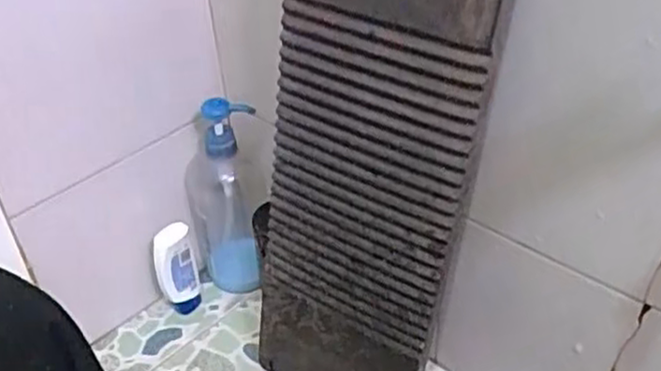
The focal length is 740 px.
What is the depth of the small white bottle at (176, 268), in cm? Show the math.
Edges: (168, 224), (186, 314)
True size ≈ 11.0 cm
Size in pixels = sqrt((186 - 168)^2 + (314 - 224)^2) = 92 px
Distance = focal length * true size / size in pixels = 740 * 11.0 / 92 = 88.5 cm
